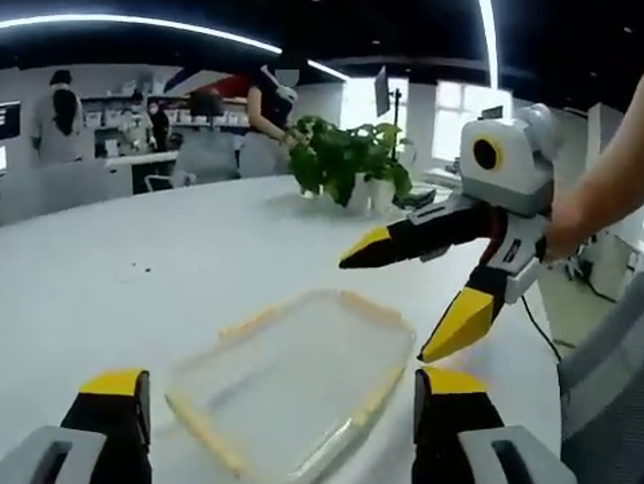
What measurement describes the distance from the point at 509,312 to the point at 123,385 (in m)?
0.483

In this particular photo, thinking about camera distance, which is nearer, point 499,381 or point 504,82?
point 499,381

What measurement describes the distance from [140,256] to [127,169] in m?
2.453

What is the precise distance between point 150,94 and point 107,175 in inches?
172.11

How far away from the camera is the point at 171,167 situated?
8.454 feet

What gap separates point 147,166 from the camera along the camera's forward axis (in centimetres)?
237.6

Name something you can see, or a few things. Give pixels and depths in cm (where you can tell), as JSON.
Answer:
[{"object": "clear plastic container", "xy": [293, 383]}, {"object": "potted plant", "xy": [344, 162], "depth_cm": 71.8}, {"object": "white table", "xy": [76, 290], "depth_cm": 29.4}, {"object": "grey chair", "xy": [631, 377]}]

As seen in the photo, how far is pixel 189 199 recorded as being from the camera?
2.740 ft

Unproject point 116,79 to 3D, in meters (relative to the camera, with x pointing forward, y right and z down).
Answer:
(3.194, -3.317, -2.717)

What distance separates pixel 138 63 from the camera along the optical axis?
3.384 metres

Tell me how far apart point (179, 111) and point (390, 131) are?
14.914 feet

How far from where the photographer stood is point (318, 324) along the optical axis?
12.80 inches

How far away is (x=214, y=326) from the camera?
0.293 metres

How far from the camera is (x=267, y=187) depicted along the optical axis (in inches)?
42.85

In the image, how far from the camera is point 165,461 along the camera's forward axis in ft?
0.434

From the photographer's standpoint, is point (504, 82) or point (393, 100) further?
point (504, 82)

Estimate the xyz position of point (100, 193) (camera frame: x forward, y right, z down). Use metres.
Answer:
(0.784, -0.790, -0.177)

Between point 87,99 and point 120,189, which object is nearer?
point 120,189
